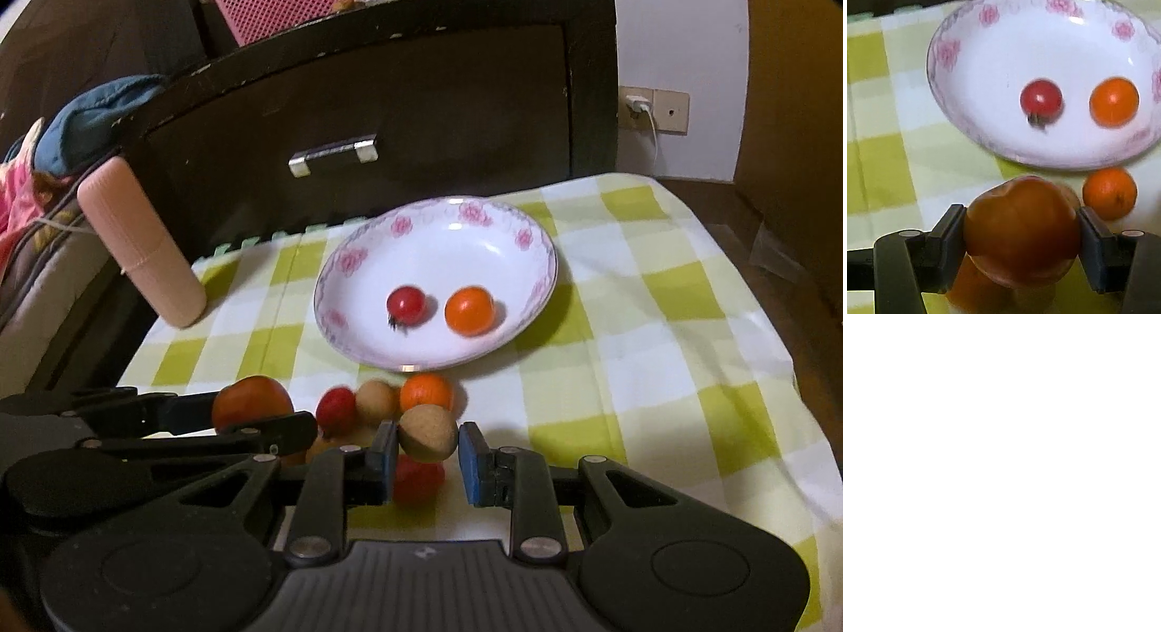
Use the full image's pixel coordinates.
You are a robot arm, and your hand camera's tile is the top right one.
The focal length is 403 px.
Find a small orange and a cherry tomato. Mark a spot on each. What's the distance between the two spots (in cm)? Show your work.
Small orange: at (1114, 101), depth ≈ 25.9 cm
Cherry tomato: at (1040, 98), depth ≈ 26.4 cm
Gap in the image plane ≈ 4.8 cm
Depth gap = 26.4 - 25.9 = 0.5 cm
Total distance = √(gap in the image plane² + depth gap²) = √(4.8² + 0.5²) = 4.8 cm
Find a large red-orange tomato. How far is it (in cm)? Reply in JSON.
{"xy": [1022, 233], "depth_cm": 12.7}
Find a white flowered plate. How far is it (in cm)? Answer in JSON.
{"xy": [968, 60], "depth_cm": 30.1}
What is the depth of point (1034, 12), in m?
0.34
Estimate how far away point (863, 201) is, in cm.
23.3
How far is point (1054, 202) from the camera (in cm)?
13.5
